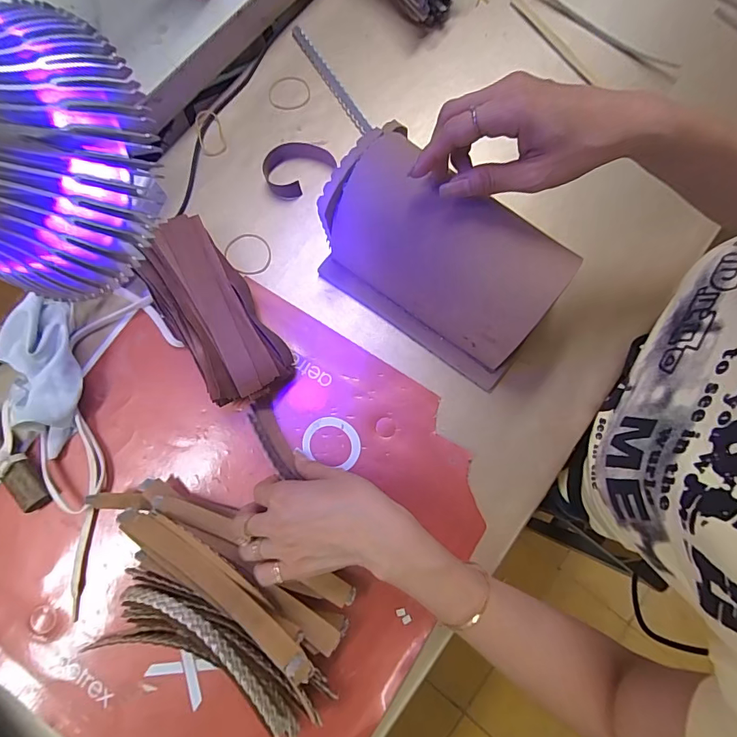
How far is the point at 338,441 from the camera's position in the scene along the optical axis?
40.5 cm

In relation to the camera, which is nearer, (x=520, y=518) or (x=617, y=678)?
(x=617, y=678)

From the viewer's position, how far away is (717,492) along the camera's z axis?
0.633 feet

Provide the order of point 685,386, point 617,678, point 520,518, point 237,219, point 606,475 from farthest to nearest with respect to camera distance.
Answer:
point 237,219 → point 520,518 → point 617,678 → point 606,475 → point 685,386

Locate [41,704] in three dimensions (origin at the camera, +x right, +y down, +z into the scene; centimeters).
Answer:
(-27.9, 28.6, 36.4)

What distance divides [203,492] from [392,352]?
0.730 ft

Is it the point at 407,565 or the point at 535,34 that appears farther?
the point at 535,34

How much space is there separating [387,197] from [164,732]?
0.488m

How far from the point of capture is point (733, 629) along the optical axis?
169 millimetres

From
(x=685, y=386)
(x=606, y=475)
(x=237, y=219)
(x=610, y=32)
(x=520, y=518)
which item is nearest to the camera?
(x=685, y=386)

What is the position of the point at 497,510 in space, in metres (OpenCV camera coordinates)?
(0.118, 0.130, 0.390)

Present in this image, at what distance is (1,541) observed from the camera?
15.51 inches

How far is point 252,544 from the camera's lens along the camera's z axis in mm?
329

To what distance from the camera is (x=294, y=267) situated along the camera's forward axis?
446 mm

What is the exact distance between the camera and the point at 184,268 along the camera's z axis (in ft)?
1.298

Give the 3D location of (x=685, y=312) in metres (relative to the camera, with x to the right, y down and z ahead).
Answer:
(0.195, -0.034, 0.263)

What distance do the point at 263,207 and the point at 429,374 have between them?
0.826ft

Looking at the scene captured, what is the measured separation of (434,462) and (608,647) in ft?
0.598

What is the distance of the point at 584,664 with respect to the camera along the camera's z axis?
29.1 cm

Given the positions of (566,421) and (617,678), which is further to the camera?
(566,421)

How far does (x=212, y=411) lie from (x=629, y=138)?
39.4 cm

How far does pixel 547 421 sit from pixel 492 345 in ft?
0.321

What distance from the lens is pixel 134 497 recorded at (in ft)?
1.237
